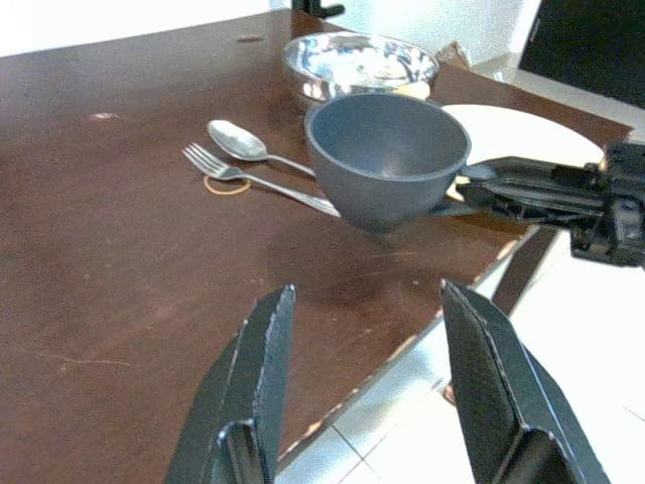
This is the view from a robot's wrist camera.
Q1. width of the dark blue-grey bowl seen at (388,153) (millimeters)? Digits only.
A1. 104

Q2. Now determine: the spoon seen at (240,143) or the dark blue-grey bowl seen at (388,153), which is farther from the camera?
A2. spoon

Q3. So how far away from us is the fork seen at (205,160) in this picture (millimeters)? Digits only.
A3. 408

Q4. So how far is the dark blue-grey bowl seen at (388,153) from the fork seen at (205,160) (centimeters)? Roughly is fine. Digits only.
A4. 19

